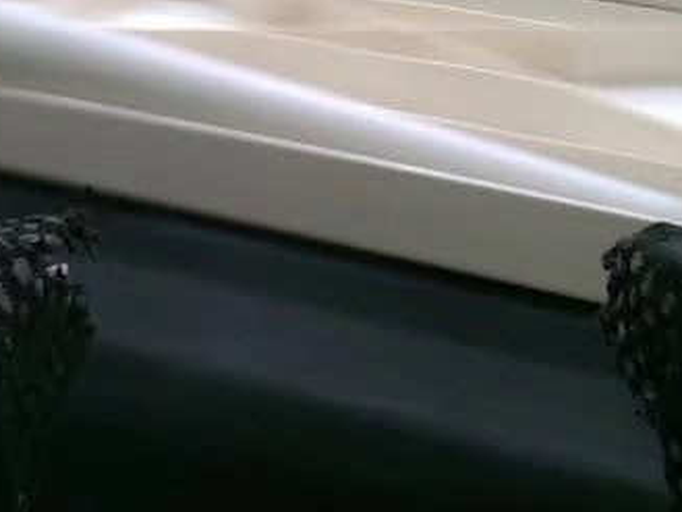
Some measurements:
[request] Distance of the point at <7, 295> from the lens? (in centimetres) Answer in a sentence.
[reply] Seen from the camera, the point at <7, 295> lies at a depth of 7.8 cm.
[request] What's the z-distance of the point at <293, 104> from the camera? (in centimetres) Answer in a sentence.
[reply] Measured from the camera, the point at <293, 104> is 25.0 cm away.
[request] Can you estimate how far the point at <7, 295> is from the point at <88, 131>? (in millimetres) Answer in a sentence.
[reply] The distance of the point at <88, 131> from the point at <7, 295> is about 178 mm.
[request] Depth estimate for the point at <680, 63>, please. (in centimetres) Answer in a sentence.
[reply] The distance from the camera to the point at <680, 63> is 40.7 cm.
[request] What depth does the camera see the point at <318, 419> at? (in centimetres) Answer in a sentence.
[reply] Measured from the camera, the point at <318, 419> is 20.8 cm away.
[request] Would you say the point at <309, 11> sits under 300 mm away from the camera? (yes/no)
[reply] No
